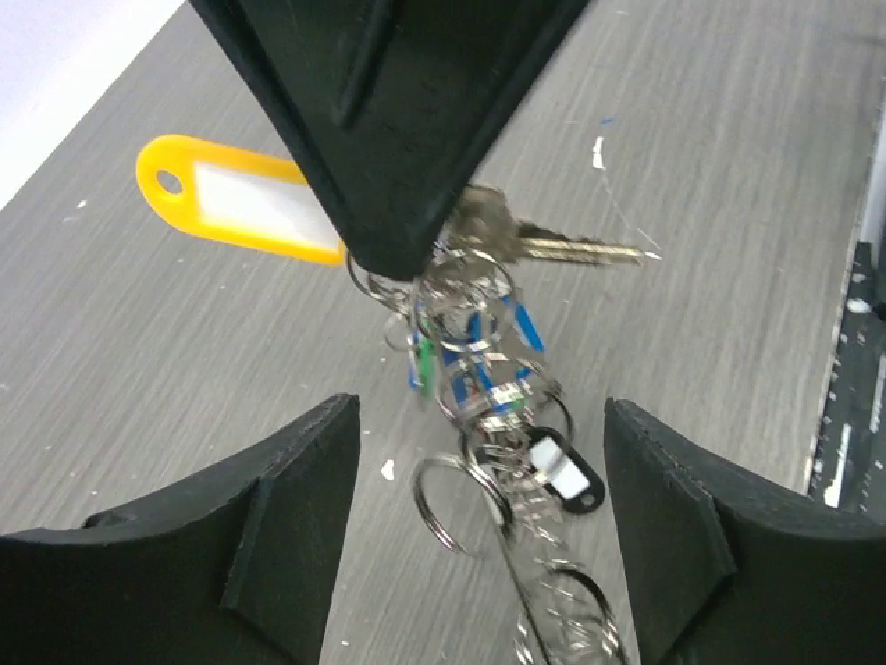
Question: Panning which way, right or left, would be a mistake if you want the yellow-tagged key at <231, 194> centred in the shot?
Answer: right

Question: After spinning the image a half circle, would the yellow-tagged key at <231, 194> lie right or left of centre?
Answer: right

